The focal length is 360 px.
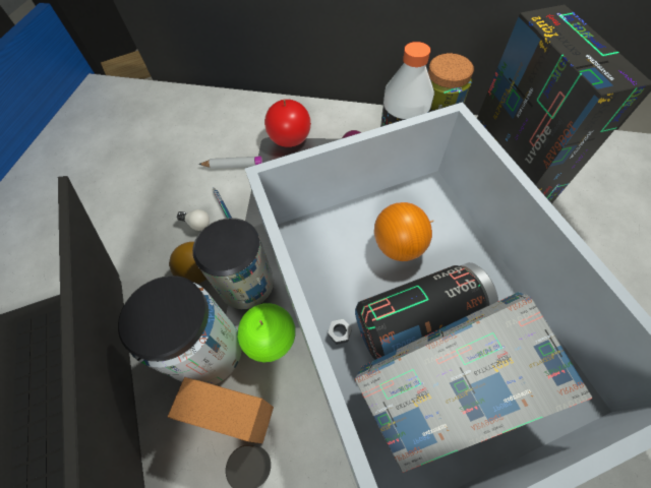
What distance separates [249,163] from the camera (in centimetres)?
58.7

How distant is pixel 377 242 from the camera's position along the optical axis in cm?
47.5

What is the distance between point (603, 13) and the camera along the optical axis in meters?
0.637

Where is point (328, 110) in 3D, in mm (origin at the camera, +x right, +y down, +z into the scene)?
(5, -243, 662)

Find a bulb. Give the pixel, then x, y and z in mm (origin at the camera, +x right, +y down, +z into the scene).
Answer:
(194, 219), at (-185, -35, 516)

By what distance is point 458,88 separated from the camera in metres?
0.504

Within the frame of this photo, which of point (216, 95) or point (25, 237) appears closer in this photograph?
point (25, 237)

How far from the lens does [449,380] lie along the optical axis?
33.0 centimetres

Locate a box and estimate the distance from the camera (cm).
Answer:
(222,410), 34.6 cm

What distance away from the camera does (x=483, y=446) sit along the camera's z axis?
0.387m

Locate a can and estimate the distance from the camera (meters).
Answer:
(234, 262), 0.386 meters

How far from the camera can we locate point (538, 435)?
0.391m

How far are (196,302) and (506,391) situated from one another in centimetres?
28.6

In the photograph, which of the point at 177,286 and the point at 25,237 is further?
the point at 25,237

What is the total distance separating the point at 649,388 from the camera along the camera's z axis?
345 millimetres

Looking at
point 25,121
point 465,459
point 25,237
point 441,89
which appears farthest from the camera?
point 25,121

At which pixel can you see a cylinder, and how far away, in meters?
(247,467), 0.356 meters

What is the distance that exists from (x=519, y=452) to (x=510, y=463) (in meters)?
0.018

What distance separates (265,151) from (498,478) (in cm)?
53.2

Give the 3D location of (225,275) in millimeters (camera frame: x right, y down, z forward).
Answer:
(-105, 33, 383)

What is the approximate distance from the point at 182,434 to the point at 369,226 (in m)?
0.350
